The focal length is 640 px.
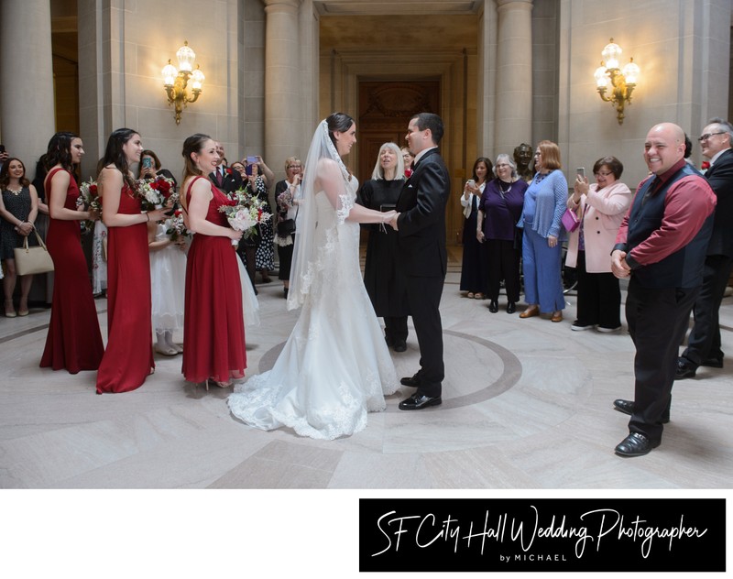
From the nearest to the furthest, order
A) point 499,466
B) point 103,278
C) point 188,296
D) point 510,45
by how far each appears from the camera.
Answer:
point 499,466
point 188,296
point 103,278
point 510,45

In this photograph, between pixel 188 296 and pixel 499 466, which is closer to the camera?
pixel 499 466

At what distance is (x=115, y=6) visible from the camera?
331 inches

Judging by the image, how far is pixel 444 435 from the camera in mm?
3834

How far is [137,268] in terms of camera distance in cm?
466

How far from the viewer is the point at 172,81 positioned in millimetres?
8789

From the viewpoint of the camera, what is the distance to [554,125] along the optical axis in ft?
33.0

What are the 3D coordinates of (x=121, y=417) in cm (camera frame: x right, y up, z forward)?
(-156, -81, 409)

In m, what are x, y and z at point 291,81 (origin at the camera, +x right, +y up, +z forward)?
(-1.18, 3.30, 10.16)

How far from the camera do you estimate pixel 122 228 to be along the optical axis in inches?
183

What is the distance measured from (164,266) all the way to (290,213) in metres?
3.06

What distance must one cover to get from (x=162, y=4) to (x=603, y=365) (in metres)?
7.48

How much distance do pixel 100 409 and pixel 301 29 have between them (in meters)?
7.91

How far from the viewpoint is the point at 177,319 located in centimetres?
550

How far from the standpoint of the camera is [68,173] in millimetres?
5027

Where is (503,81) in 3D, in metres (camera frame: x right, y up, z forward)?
(2.12, 3.21, 9.95)

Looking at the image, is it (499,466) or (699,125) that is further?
(699,125)

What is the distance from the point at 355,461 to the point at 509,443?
92 centimetres

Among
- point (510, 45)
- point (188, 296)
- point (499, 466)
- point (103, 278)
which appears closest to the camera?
point (499, 466)

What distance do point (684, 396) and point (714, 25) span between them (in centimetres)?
616

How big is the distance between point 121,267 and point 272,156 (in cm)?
590

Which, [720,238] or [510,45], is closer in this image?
[720,238]

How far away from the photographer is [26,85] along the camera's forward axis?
25.1ft
